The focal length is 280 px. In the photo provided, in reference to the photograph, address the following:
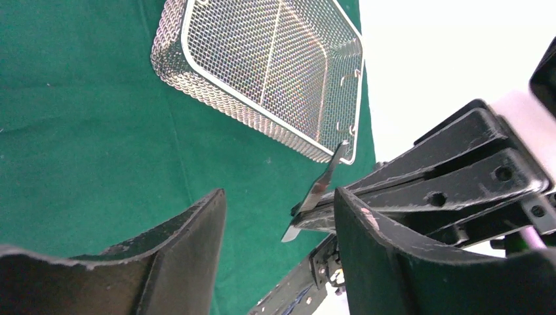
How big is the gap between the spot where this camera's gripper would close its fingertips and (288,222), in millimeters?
309

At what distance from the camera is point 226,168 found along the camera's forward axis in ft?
1.152

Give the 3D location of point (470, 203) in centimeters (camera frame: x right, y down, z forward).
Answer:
(9.7, 2.3, 14.5)

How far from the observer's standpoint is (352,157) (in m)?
0.496

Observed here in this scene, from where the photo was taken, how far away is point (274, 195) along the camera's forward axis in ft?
1.390

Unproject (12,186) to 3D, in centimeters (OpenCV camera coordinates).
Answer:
(-19.0, 2.0, 19.8)

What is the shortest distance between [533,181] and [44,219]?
311 mm

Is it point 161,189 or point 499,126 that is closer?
point 499,126

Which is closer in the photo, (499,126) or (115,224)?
(499,126)

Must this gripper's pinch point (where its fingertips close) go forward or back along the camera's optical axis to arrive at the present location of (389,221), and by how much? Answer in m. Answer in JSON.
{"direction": "back", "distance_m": 0.053}

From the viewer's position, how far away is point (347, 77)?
54.6cm

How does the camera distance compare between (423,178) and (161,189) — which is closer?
(423,178)

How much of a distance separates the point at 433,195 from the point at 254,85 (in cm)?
29.5

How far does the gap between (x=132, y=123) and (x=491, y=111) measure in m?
0.278

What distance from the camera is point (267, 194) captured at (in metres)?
0.409

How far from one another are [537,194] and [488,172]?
2.5 centimetres

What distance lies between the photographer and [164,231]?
0.088 metres

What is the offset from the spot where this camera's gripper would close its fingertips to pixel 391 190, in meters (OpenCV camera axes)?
(0.064, 0.000, 0.013)

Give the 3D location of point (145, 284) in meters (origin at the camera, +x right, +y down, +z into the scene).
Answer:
(-0.029, 0.027, 0.060)

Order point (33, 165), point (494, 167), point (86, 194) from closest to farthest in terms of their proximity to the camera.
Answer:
point (494, 167) < point (33, 165) < point (86, 194)

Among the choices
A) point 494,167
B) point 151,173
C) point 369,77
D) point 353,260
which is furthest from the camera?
point 369,77

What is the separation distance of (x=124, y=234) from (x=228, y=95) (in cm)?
16.4

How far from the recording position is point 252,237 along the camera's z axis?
38.5 centimetres

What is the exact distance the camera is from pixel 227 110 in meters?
0.333

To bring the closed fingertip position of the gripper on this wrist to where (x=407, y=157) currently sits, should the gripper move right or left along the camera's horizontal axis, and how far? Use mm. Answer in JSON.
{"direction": "right", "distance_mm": 76}

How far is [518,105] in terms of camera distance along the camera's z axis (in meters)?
0.154

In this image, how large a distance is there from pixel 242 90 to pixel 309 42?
0.203m
